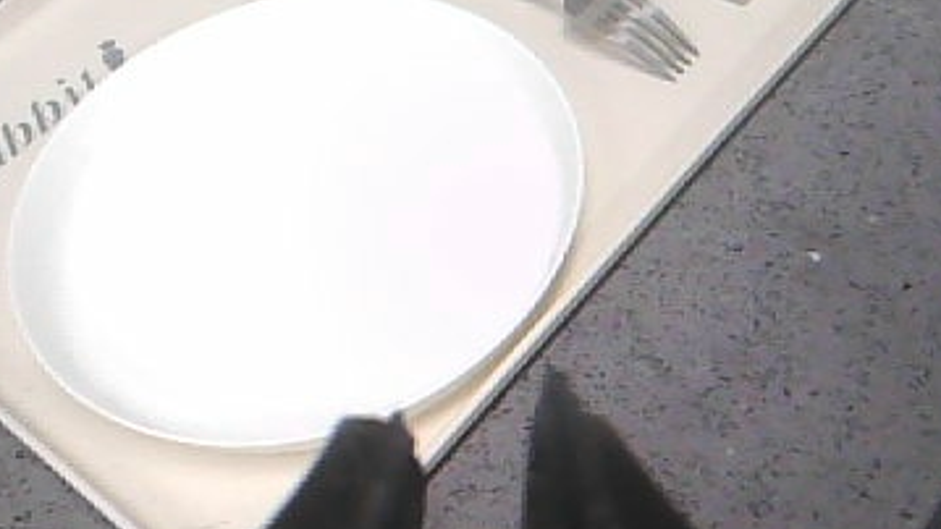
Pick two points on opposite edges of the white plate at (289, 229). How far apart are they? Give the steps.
True size ≈ 18.2 cm
Edge pixels: (20, 316), (572, 117)
Size in pixels = √((572 - 20)² + (316 - 117)²) = 587 px
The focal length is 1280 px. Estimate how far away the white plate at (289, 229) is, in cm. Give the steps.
Distance = focal length · true size / size in pixels = 1280 · 18.2 / 587 = 39.7 cm
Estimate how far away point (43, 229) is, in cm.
41.6
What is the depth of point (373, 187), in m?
0.423
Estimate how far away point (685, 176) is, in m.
0.409
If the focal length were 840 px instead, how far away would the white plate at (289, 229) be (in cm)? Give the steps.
Distance = focal length · true size / size in pixels = 840 · 18.2 / 587 = 26.0 cm
